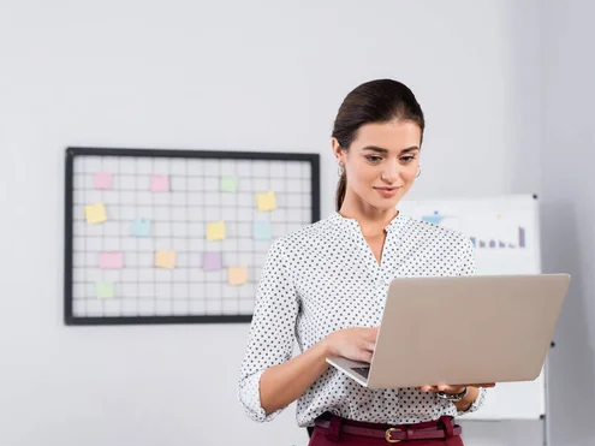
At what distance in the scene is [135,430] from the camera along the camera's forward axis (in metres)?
2.91

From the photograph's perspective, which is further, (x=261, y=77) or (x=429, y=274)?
(x=261, y=77)

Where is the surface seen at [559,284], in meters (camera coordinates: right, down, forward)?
(0.38, 0.09, 1.20)

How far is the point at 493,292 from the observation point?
1158 mm

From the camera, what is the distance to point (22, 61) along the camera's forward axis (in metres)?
2.89

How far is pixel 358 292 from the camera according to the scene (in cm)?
140

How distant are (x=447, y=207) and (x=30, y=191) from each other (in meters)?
1.50

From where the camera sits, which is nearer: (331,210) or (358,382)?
(358,382)

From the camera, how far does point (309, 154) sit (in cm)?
310

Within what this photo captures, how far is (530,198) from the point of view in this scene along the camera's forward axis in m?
2.96

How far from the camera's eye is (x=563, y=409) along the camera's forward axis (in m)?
3.13

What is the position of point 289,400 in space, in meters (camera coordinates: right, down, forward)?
(-0.01, 0.29, 1.32)

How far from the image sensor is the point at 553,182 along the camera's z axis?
3.21 m

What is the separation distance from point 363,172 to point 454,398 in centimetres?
40

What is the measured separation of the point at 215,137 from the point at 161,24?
18.2 inches

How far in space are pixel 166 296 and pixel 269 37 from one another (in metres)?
1.05

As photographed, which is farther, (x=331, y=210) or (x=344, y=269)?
(x=331, y=210)

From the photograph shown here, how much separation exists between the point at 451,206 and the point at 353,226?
5.18 feet

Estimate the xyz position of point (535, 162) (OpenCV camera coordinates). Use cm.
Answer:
(96, -24, 332)

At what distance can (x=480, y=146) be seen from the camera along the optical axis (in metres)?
3.26

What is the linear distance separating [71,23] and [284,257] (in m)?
1.89
